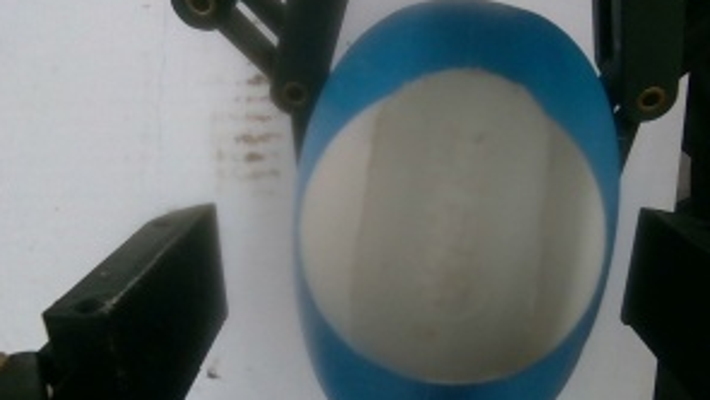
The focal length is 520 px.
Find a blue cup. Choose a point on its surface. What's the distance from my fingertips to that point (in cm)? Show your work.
Where the fingertips would meet: at (417, 252), depth ≈ 11.4 cm
Blue cup: at (456, 201), depth ≈ 6.7 cm
Ahead = object depth − fingertip depth = 6.7 − 11.4 = -4.7 cm
Right of the fingertips ≈ 0.1 cm
Down from the fingertips ≈ -1.0 cm
Straight-line distance = √(ahead² + right² + down²) = √((-4.7)² + 0.1² + (-1.0)²) = 4.8 cm
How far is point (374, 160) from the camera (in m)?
0.068
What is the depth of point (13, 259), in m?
0.334
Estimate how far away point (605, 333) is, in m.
0.292
